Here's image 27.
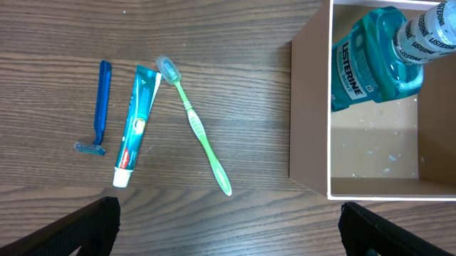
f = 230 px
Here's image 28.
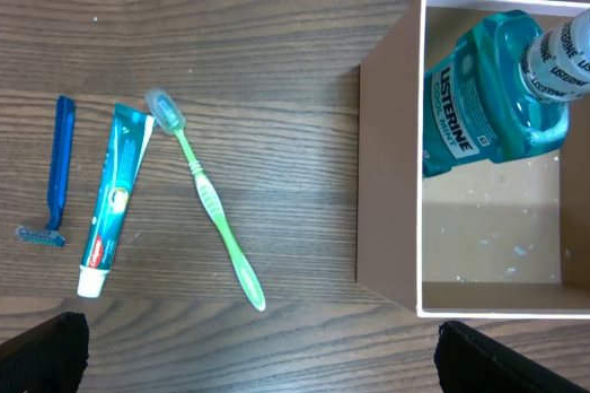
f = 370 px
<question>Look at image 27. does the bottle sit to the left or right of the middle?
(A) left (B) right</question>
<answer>(B)</answer>
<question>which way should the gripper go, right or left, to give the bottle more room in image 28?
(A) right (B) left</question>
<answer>(B)</answer>
